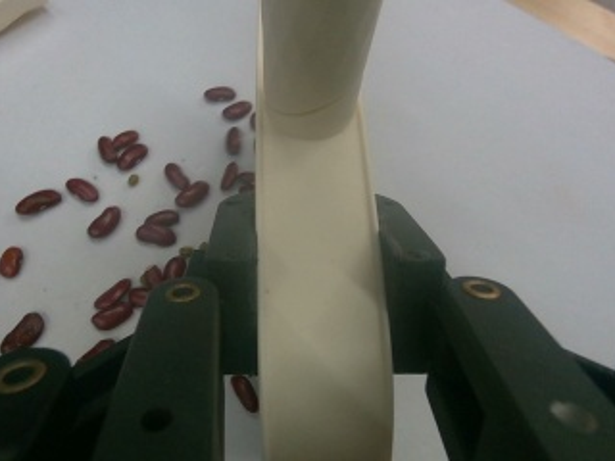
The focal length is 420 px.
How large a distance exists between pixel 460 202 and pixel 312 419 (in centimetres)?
16.9

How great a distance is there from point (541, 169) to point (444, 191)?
0.206 feet

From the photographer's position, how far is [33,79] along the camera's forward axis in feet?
0.66

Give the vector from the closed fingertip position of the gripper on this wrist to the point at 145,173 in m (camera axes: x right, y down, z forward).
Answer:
(-0.076, -0.033, 0.076)

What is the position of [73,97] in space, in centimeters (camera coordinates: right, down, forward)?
(-11.7, -6.7, 20.0)

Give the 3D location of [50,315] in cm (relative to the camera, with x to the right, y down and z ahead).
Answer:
(-9.9, 3.3, 15.3)

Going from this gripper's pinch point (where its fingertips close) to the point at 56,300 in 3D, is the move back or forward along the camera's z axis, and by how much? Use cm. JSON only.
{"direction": "forward", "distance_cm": 4.3}

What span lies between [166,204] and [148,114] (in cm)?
5.3

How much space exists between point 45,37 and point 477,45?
0.26m

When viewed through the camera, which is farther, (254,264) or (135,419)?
(254,264)

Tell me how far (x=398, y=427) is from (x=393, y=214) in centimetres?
10.3

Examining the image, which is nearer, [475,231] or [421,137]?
[475,231]

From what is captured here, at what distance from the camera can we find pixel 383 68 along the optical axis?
0.824ft

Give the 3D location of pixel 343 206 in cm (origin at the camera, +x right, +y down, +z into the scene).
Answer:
(0.7, -0.5, 8.9)

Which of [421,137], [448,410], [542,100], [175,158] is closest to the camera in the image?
[448,410]

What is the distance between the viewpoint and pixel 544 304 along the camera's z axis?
19.9cm

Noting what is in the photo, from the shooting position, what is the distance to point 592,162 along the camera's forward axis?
248mm

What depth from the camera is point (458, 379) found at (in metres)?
0.07

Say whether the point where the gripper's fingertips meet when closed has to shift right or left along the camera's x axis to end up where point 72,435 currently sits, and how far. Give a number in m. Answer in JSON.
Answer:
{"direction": "left", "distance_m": 0.034}

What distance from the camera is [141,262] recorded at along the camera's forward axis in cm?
17.0

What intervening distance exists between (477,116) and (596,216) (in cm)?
8.1

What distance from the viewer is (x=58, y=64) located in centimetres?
20.7

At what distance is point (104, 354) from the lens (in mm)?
67

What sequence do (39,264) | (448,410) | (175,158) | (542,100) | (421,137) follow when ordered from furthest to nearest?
(542,100) > (421,137) > (175,158) > (39,264) > (448,410)

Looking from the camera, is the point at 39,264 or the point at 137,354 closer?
the point at 137,354

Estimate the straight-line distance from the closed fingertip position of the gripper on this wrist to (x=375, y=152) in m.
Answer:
0.12

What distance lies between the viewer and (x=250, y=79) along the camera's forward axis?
0.23 m
